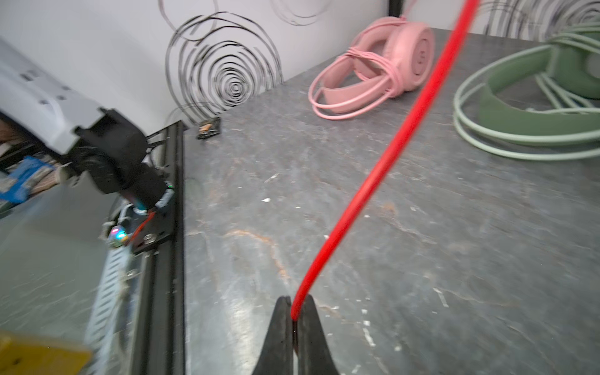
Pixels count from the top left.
Point (178, 266) and point (128, 211): which one is nearer to the camera?
A: point (128, 211) B: point (178, 266)
Answer:
B
Point (372, 49) and point (92, 104): which one is nearer to the camera?
A: point (372, 49) B: point (92, 104)
Answer:
B
Point (235, 180) and point (307, 28): which one is nearer to the camera?
A: point (307, 28) B: point (235, 180)
Answer:
B
What's the 3D distance point (92, 104) to point (178, 266)?
A: 11 centimeters B: 23 centimeters
Answer:
B
distance point (372, 49) and point (71, 106)
A: 29 centimeters B: 48 centimeters
Answer:
B
please estimate depth for point (71, 106)
A: 16 centimeters B: 25 centimeters
Answer:
B
